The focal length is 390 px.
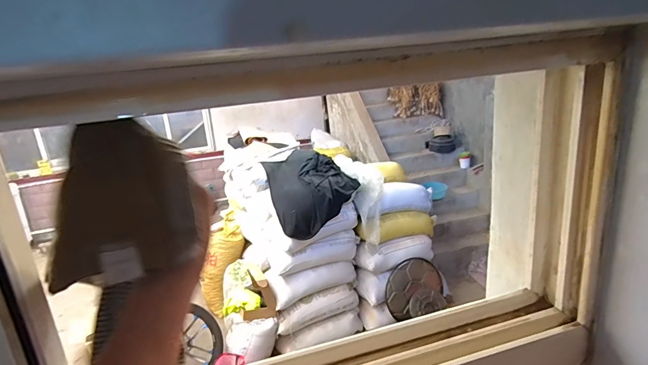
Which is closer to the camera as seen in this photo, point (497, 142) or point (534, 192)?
point (534, 192)

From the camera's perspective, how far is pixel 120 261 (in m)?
0.29

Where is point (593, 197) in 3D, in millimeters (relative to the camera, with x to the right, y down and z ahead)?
(284, 16, 413)

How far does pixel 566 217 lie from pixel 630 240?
66 millimetres

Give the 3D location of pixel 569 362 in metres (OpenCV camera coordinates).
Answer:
(0.286, 0.209, 0.458)

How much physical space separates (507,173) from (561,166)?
5.38 inches

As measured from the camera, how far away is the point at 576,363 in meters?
0.46

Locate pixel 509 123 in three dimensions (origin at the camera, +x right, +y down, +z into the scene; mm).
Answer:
(262, -84, 555)

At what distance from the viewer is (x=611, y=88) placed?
1.217 ft

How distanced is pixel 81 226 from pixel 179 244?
0.07 meters

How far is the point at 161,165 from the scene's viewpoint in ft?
0.99

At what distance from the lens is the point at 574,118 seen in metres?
0.42

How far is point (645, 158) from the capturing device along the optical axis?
1.225ft

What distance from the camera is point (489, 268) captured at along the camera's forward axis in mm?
661

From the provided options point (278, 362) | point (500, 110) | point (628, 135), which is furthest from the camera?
point (500, 110)

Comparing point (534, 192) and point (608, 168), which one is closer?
point (608, 168)

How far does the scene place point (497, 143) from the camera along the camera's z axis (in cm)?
58.7

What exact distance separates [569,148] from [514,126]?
12.6cm

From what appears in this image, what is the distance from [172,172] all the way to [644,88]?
0.42m

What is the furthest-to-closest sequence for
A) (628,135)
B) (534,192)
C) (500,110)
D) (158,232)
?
(500,110)
(534,192)
(628,135)
(158,232)

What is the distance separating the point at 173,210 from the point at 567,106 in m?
0.41

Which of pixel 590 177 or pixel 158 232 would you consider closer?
pixel 158 232

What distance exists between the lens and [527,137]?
0.53 meters
